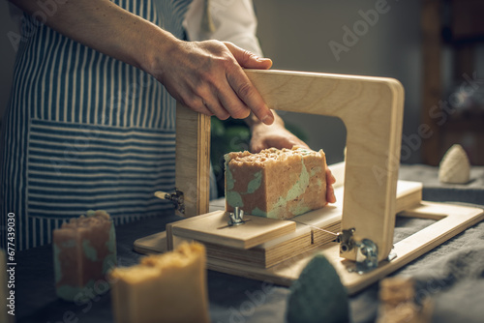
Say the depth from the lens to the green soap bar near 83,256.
72.3 cm, roughly.
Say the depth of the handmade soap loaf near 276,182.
85.1 cm, roughly.
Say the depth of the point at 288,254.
80.9 cm, roughly.
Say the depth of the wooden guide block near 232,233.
77.0 cm, roughly.
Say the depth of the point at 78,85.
99.9 cm, roughly.
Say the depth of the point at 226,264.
79.3 cm, roughly.
